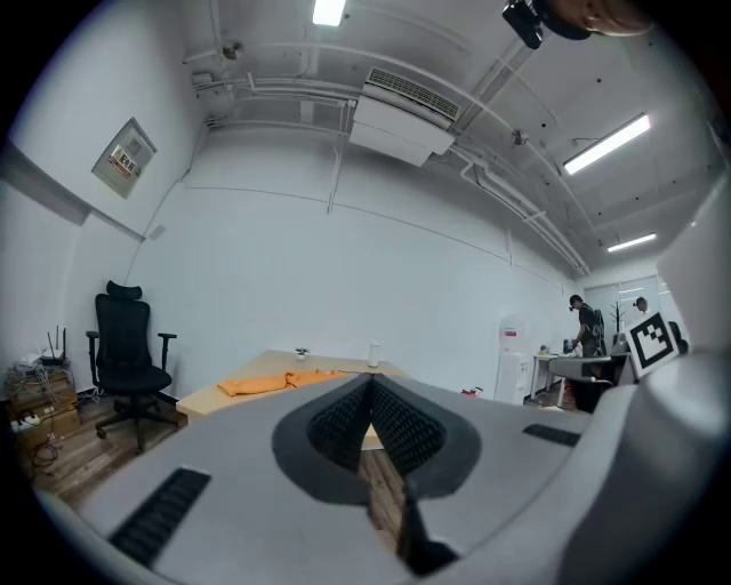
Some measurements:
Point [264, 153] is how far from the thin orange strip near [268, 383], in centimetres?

216 centimetres

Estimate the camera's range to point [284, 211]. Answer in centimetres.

140 centimetres

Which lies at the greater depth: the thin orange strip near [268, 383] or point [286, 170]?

point [286, 170]

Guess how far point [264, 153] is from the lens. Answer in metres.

1.40 metres

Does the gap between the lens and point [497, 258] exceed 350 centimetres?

no

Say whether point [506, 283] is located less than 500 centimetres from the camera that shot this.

yes

